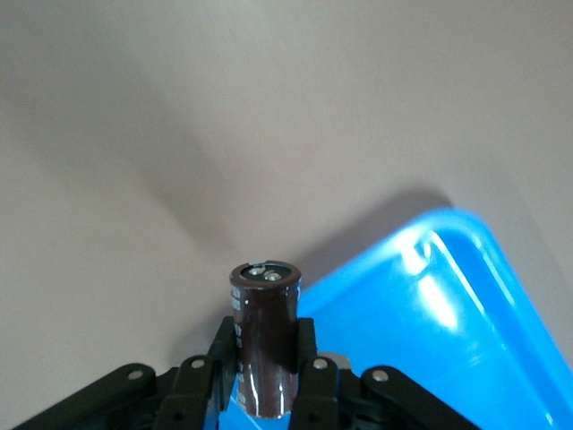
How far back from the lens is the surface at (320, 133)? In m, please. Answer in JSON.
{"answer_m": 0.243}
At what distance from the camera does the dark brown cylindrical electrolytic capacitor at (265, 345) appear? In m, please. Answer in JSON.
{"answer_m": 0.137}
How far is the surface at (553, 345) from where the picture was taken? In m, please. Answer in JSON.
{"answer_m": 0.249}
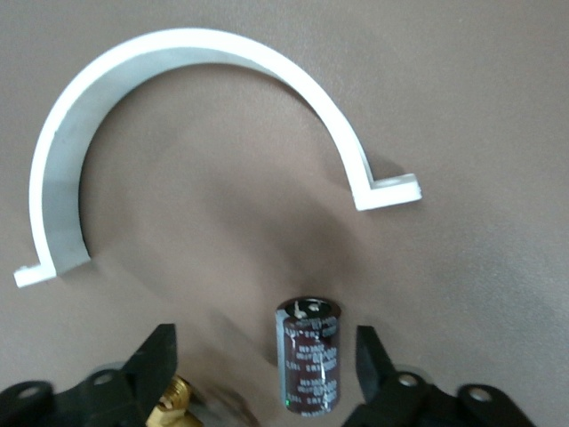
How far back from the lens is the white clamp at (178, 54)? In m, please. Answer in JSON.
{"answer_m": 0.150}
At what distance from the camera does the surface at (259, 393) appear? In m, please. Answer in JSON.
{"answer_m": 0.191}
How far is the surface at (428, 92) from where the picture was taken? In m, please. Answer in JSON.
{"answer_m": 0.149}
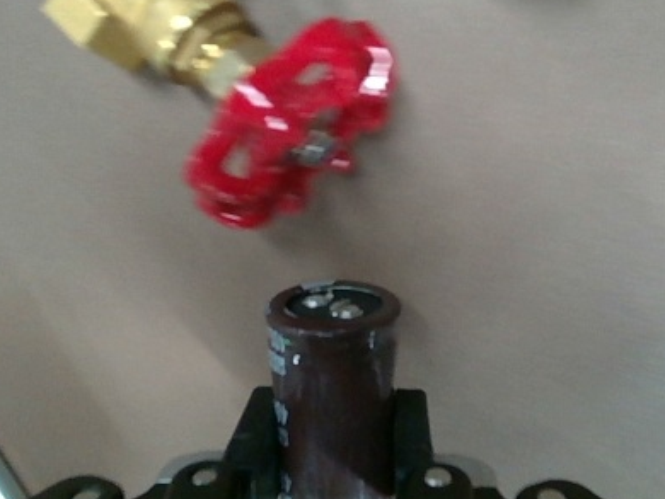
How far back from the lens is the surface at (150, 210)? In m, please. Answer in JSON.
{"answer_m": 0.178}
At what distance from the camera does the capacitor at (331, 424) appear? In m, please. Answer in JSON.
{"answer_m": 0.139}
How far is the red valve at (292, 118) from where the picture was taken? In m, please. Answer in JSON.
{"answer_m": 0.120}
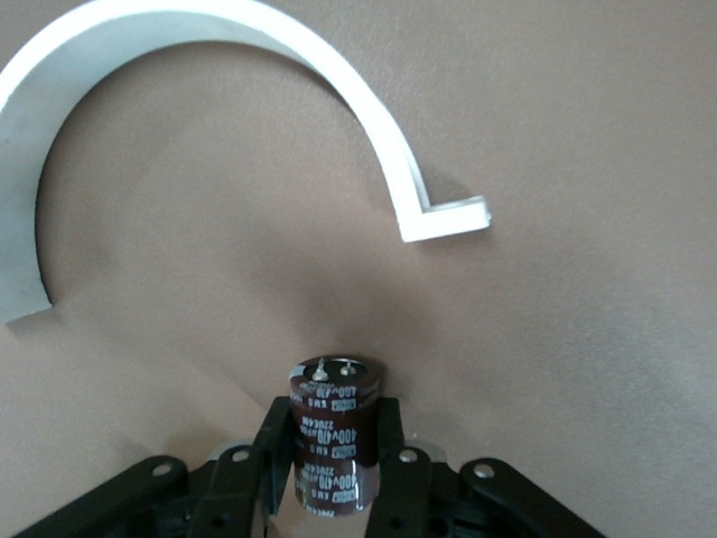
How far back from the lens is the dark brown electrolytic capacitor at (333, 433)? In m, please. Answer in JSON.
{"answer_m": 0.136}
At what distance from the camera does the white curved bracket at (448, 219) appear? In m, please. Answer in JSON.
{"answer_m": 0.126}
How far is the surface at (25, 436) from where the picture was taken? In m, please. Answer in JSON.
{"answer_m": 0.192}
